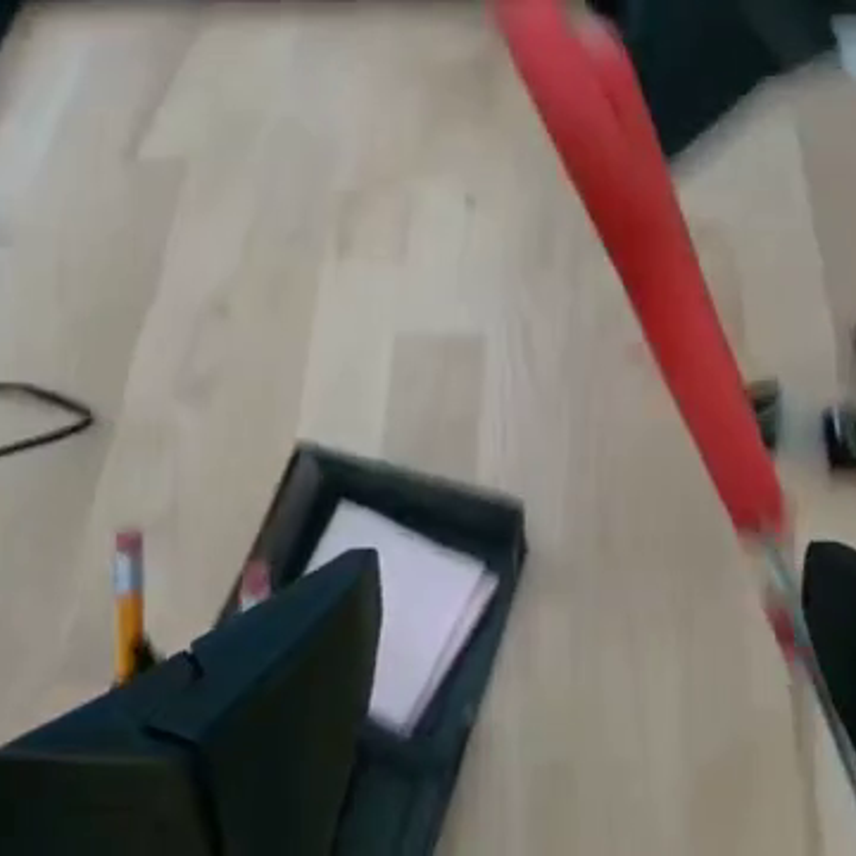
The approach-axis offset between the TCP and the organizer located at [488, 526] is 20.6 cm.
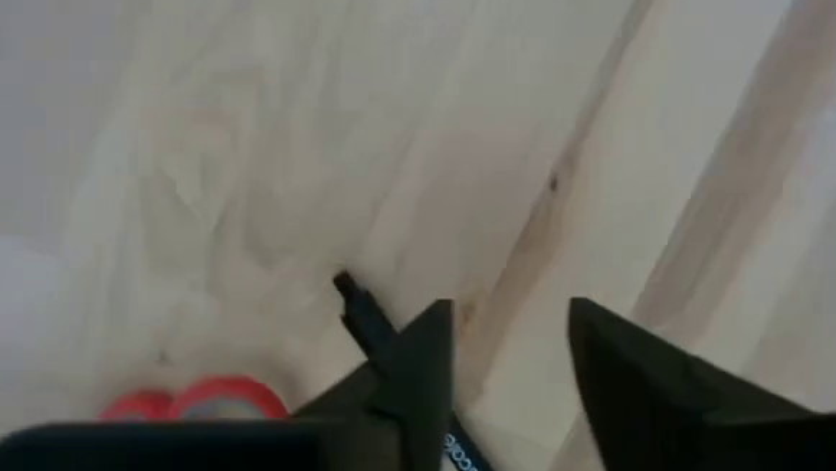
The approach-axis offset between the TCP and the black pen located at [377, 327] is 3.7 cm.
